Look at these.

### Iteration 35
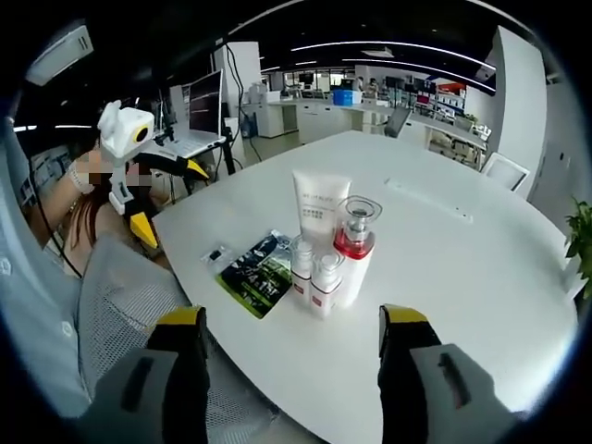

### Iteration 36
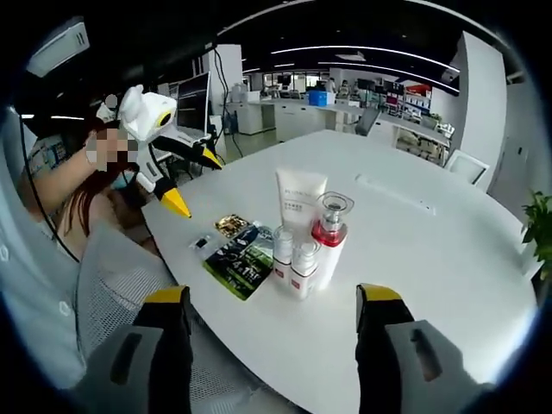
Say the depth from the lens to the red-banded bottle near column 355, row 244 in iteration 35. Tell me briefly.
About 18.4 cm.

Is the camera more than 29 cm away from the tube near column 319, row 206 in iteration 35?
no

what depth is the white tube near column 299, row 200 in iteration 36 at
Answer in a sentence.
The camera is 21.3 cm from the white tube near column 299, row 200 in iteration 36.

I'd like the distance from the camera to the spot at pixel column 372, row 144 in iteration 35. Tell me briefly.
Looks like 83.9 cm.

